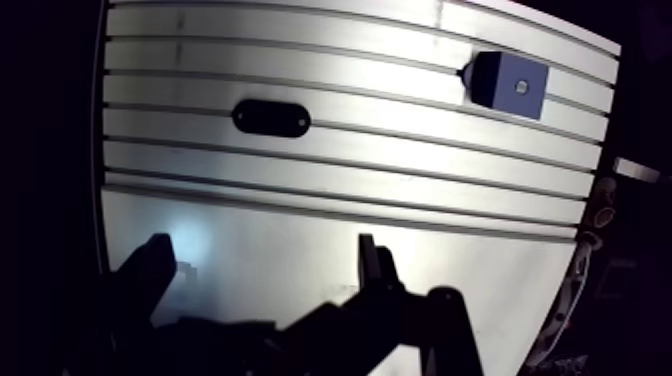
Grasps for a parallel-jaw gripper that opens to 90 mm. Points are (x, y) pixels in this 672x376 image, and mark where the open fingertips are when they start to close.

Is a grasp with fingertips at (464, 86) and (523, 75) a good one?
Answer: No

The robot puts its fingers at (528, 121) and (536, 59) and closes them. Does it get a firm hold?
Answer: Yes

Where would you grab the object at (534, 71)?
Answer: [[497, 115], [510, 50]]

